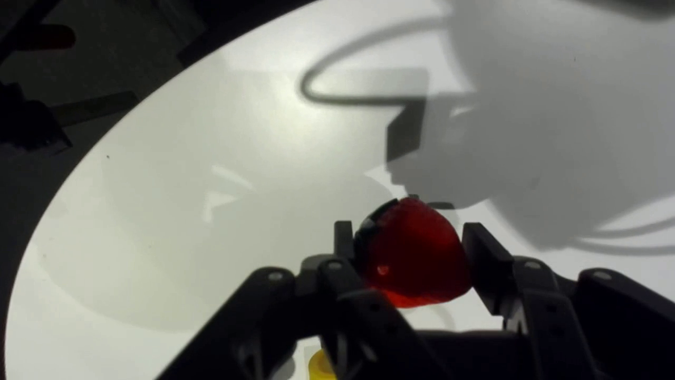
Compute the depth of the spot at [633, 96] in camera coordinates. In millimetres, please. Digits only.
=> 192
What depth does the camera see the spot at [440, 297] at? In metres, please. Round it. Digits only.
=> 0.15
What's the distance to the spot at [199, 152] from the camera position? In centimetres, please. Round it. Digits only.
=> 25
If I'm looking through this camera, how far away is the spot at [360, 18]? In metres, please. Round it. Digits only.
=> 0.20
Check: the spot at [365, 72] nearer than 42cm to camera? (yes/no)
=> Yes
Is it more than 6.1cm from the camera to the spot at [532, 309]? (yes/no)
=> Yes
